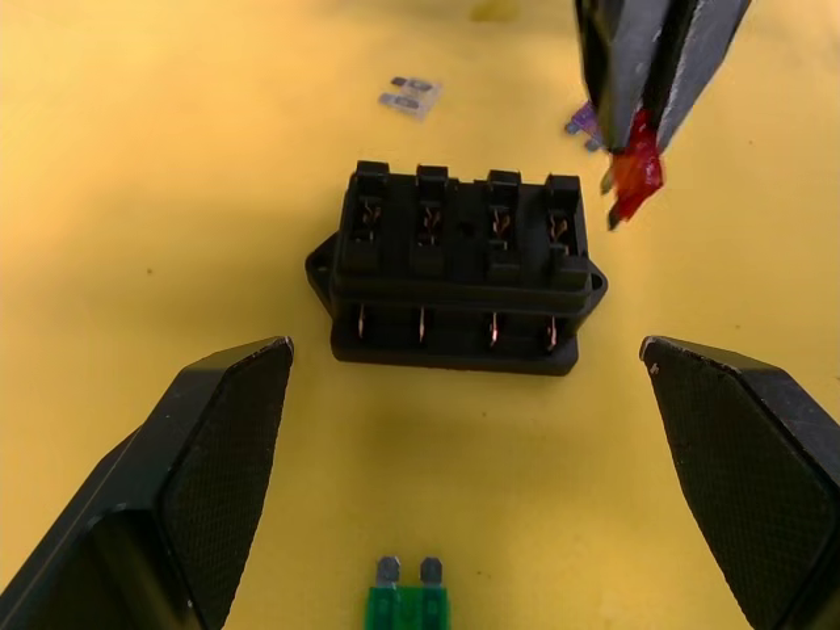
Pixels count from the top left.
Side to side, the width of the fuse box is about 5.0 cm.
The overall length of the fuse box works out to 8.4 cm.
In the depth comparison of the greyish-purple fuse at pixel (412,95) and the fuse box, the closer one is the fuse box.
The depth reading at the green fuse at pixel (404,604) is 10.5 cm.
